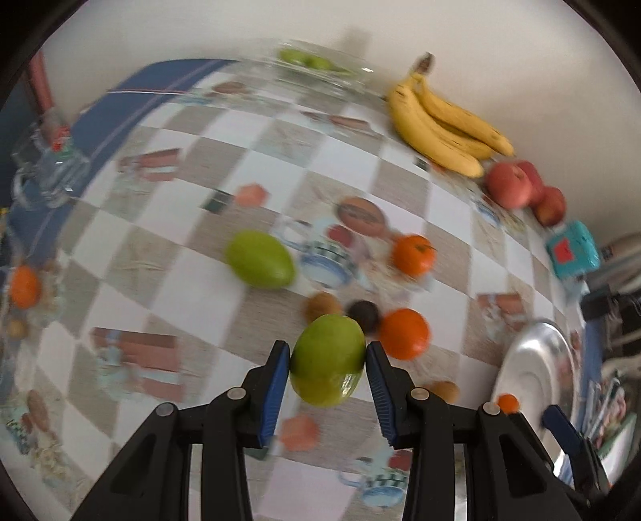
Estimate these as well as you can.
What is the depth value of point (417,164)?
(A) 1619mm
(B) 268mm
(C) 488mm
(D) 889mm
B
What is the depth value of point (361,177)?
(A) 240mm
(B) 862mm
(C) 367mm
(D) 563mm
A
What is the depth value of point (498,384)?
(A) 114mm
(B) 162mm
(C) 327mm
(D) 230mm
B
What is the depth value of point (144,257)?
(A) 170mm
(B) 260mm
A
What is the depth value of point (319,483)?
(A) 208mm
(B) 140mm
B
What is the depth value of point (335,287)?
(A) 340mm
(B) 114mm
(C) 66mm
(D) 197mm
D
